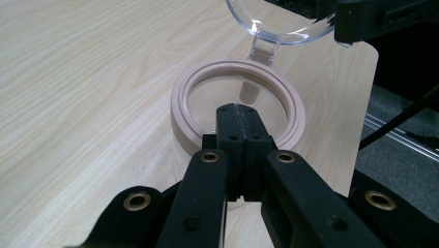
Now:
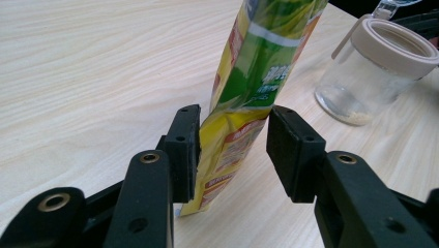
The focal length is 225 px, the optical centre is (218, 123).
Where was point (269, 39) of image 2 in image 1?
out of view
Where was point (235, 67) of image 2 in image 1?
moved
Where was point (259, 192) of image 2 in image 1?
out of view
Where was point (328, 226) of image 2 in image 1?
on the gripper
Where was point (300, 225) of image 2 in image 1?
out of view
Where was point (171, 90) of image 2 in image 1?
out of view
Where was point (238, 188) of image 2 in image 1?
out of view
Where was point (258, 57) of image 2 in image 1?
moved
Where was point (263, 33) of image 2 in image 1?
out of view
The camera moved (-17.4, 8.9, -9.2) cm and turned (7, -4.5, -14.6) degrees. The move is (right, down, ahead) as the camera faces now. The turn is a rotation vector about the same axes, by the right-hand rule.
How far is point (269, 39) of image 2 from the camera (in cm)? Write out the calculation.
In image 1: out of view, so can't triangulate
Estimated depth ≈ 7.8 cm
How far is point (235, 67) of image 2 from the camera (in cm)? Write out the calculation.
In image 1: it moved, so can't triangulate
Estimated depth ≈ 9.0 cm
